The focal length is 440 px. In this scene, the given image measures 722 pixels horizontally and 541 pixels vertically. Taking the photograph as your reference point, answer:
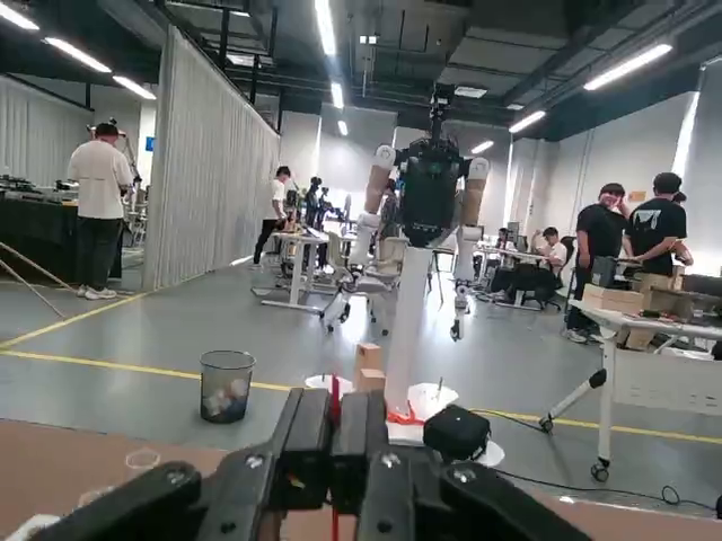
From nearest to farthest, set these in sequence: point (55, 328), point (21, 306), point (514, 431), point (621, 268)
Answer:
point (621, 268) < point (514, 431) < point (55, 328) < point (21, 306)

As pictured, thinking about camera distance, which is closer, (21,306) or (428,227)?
(428,227)

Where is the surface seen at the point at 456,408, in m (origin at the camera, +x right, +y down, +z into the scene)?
(0.413, 0.601, 1.958)

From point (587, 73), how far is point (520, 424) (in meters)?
5.14

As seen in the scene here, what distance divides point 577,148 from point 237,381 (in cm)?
687.0

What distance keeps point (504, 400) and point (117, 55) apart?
24.228ft

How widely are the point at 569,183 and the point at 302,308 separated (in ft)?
16.70

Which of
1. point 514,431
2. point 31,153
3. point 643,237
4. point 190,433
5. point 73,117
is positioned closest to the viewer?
point 190,433

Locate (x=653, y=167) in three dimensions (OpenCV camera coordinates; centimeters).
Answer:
(386.0, -144.1, 577.2)

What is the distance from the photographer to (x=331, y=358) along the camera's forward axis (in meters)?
3.14

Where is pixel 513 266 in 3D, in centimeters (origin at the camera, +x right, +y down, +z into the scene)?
(231.2, -13.3, 675.2)

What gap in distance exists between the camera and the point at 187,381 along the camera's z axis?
96.02 inches

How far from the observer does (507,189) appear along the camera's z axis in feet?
23.47

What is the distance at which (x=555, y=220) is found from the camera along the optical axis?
727.1 cm

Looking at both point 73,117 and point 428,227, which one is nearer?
point 428,227

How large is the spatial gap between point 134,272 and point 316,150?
134.35 inches

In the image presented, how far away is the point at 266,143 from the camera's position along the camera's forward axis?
25.029 ft

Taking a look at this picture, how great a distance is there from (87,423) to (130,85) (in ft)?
21.68

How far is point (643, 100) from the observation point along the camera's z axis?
6081mm

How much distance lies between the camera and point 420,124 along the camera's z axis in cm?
712.8

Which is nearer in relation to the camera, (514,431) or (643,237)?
(514,431)

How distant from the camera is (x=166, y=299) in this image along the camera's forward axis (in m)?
4.21

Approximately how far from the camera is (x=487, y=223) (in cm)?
722.1
